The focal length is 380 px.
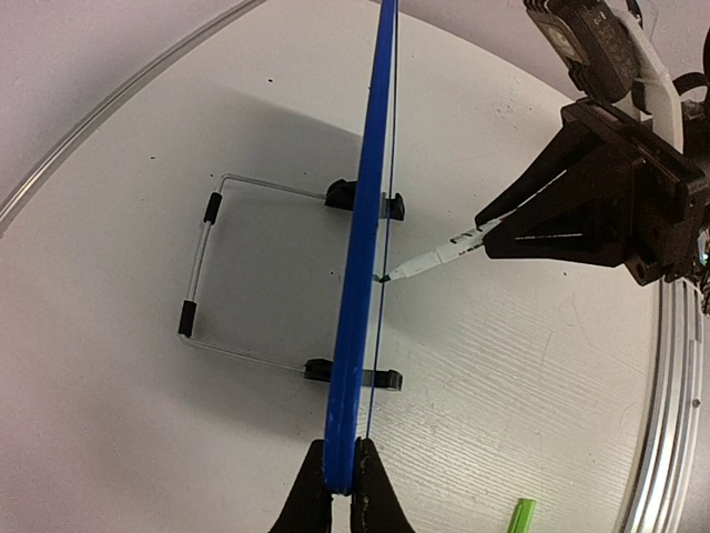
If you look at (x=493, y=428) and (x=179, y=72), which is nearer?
(x=493, y=428)

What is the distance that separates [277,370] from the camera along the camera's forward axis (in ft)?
0.911

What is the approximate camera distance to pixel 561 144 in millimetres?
173

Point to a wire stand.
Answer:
(186, 318)

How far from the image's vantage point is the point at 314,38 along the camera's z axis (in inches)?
18.67

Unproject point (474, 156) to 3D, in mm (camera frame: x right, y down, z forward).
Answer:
(150, -120, 411)

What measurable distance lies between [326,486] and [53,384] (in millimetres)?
299

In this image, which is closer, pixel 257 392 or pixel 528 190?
pixel 528 190

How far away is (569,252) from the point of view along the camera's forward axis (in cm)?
17.3

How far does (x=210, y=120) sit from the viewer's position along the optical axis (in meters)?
0.377

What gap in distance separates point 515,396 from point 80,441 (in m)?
0.365

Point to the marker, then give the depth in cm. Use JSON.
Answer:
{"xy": [438, 255], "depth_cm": 19.2}

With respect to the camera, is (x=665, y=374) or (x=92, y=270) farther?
(x=665, y=374)

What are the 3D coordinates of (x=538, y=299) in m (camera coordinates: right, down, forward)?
(0.192, 0.039, 0.340)

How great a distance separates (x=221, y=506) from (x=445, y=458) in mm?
176

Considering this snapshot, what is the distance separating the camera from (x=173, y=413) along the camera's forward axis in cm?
24.9

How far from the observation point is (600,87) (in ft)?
0.397

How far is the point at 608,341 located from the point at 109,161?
0.565m

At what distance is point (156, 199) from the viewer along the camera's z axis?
0.326m
